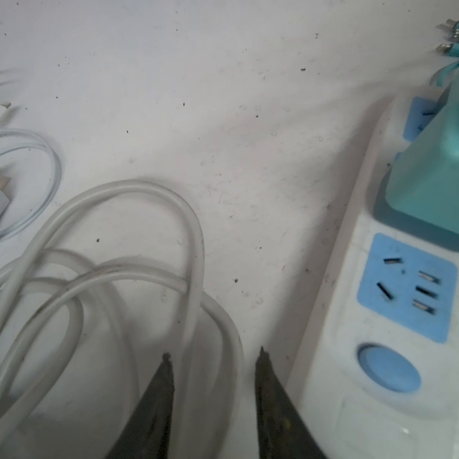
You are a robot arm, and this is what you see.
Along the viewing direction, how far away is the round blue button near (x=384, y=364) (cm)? Estimated at 9.5 centimetres.
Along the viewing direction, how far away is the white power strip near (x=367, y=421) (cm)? Estimated at 9.0 centimetres.
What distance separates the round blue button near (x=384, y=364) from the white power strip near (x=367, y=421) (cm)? That's roughly 2.0 centimetres.
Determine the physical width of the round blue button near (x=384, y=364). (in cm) That'd be about 1.3 centimetres.
